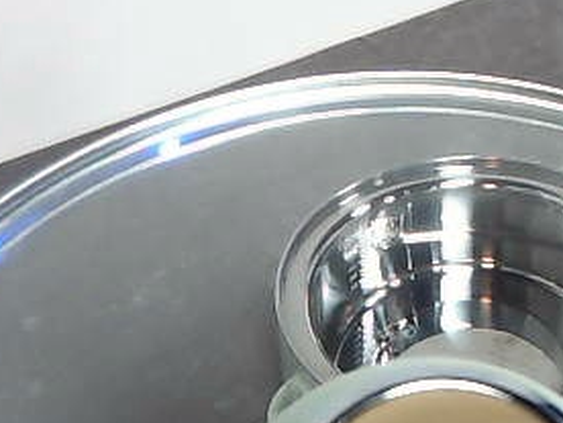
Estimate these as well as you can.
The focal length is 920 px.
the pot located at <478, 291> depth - 59.1 centimeters.
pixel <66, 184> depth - 22.3 centimeters.
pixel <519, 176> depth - 54.3 centimeters.
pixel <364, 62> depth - 95.4 centimeters.
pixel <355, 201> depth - 56.2 centimeters.
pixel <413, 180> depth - 53.4 centimeters.
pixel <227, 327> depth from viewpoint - 70.6 centimeters.
